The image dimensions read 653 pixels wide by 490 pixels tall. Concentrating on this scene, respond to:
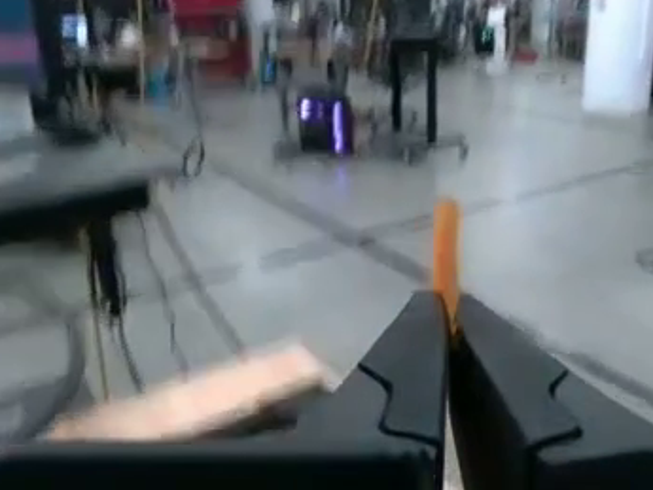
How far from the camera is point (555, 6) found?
19.467 ft

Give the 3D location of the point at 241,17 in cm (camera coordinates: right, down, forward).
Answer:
(-77.2, -208.5, 564.0)

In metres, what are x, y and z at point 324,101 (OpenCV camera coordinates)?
(-0.008, -1.135, 4.825)

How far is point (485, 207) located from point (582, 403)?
3.592 m

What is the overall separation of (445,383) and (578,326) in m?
2.413

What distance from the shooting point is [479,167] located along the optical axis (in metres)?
4.280

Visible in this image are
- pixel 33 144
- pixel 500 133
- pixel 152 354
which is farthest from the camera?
pixel 500 133

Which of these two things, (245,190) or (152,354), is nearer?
(152,354)

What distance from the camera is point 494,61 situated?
6.100 m

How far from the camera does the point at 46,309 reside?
2597mm

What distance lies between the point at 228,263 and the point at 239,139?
2.579m

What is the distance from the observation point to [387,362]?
77mm

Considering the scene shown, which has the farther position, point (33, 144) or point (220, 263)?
point (220, 263)

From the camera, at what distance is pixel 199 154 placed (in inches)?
196.50

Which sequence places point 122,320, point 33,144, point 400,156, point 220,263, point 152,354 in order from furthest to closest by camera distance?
1. point 400,156
2. point 220,263
3. point 152,354
4. point 122,320
5. point 33,144

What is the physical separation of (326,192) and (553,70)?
11.651 feet

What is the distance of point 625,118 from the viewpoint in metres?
5.483

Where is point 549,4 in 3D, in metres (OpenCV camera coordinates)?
(2.266, -2.443, 5.927)

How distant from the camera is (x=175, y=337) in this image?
238.0cm

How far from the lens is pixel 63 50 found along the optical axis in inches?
23.08

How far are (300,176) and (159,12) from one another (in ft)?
7.480

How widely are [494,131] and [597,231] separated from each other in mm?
2349
